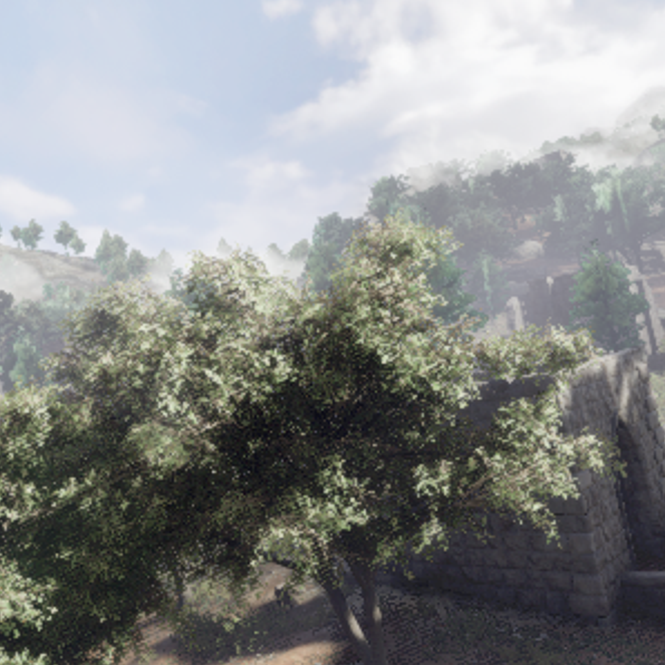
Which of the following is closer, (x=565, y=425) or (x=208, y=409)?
(x=208, y=409)

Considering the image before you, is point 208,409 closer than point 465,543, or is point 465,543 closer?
point 208,409

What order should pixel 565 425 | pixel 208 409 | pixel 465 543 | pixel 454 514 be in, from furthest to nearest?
pixel 465 543
pixel 565 425
pixel 454 514
pixel 208 409

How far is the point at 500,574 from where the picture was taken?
1670 cm

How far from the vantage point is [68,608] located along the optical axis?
9.41 m

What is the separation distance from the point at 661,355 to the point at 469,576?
113ft

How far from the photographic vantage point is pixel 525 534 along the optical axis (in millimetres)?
16283

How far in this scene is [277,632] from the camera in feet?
58.0

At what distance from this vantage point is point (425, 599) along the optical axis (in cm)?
1707

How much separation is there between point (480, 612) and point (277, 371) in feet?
25.2

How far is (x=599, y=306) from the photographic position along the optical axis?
1488 inches

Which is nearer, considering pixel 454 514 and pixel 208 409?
pixel 208 409

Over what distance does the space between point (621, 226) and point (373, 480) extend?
7798cm

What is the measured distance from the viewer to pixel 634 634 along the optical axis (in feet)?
49.2

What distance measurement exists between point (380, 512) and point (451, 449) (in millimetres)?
1643

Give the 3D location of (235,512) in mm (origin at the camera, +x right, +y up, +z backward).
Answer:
(-1530, -2738, -10709)

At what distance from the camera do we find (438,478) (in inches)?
434

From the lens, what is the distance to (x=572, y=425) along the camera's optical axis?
52.1 feet

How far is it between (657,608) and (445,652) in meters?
4.82

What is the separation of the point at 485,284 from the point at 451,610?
203 ft

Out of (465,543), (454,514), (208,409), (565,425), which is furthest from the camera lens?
(465,543)

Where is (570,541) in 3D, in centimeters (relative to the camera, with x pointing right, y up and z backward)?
(482, -438, -1563)

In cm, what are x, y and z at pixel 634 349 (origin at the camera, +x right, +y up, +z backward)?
(778, -47, -1994)
